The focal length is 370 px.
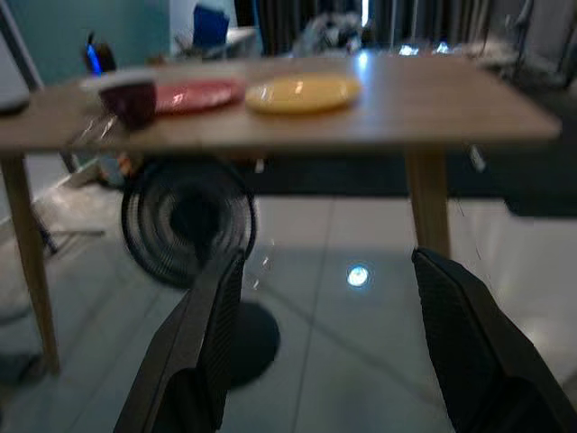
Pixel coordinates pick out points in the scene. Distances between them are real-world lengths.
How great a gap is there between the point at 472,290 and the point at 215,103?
2.159 ft

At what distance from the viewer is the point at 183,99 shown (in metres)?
0.709

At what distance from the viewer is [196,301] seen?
0.083 meters

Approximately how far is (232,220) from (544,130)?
0.627 metres

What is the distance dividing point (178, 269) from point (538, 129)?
736 millimetres

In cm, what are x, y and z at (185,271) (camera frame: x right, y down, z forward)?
(-24.4, 13.8, 86.2)

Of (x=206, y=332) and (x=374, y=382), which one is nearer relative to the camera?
(x=206, y=332)

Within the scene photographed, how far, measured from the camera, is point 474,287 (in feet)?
0.283

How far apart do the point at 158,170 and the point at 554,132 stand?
72.6 centimetres

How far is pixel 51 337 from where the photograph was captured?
105.3 centimetres

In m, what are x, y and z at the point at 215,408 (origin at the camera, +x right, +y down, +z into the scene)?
(-0.015, 0.040, 0.074)

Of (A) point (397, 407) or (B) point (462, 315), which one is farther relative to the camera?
(A) point (397, 407)

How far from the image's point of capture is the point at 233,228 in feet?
2.857

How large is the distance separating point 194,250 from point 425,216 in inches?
20.57

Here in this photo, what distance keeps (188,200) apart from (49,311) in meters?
0.578

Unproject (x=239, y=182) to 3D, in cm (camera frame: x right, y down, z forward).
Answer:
(-11.8, -6.9, 86.7)

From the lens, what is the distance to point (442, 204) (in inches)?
24.15

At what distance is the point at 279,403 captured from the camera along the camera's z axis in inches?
36.76

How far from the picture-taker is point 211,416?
72mm

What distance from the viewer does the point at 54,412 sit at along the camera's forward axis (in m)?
0.975
